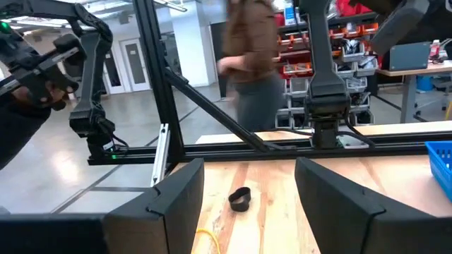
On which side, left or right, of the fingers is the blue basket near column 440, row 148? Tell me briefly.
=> Right, I think.
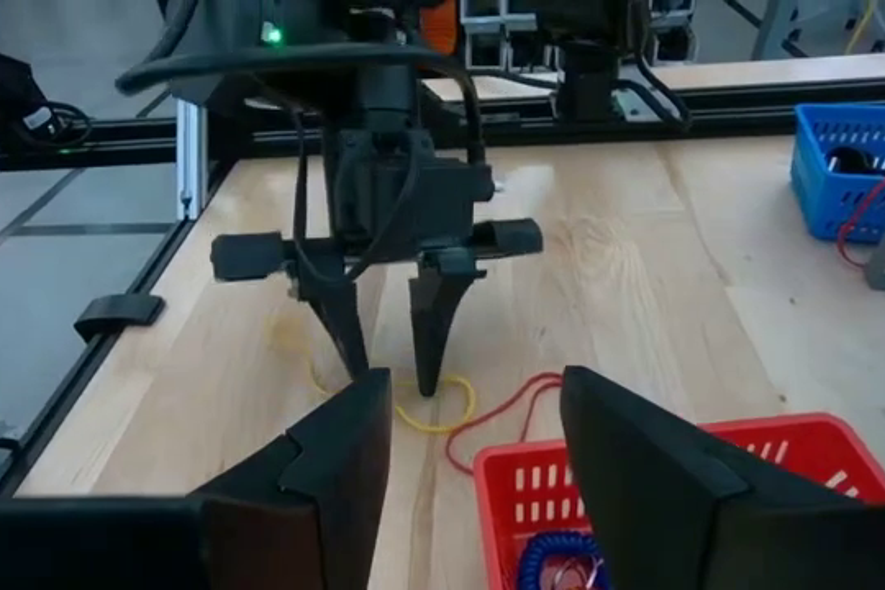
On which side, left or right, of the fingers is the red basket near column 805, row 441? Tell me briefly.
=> Right, I think.
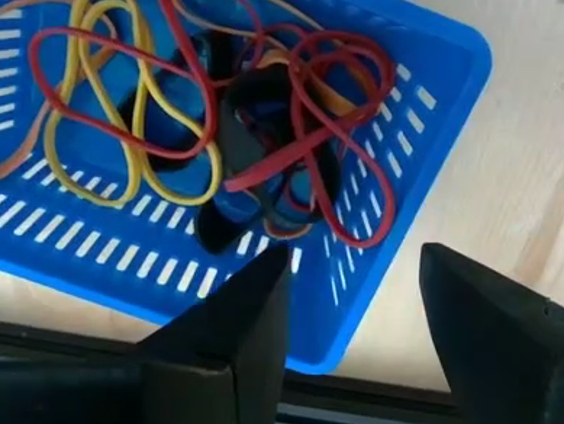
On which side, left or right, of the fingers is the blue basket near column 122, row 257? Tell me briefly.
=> Left, I think.
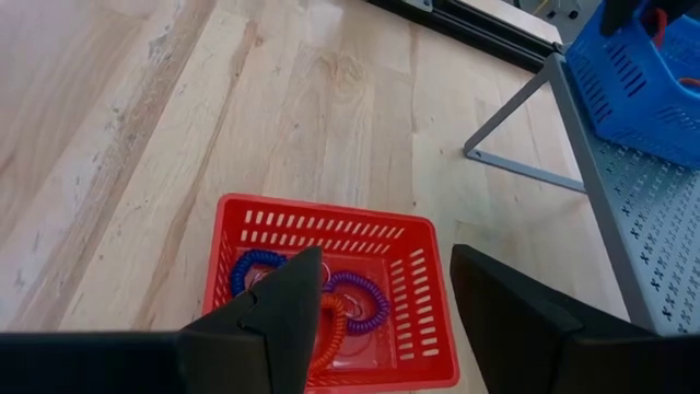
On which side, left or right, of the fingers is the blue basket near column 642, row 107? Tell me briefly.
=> Right, I think.
